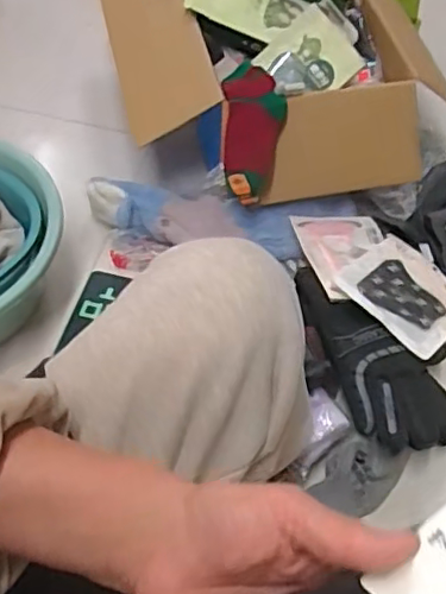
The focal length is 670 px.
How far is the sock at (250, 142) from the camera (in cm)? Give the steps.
Opposite edges: (252, 64), (252, 204)
Physical span ≈ 19.6 cm
Span in the image = 204 − 64 = 140 px
Distance from the camera = focal length × physical span ÷ span in the image = 670 × 19.6 ÷ 140 = 93.8 cm
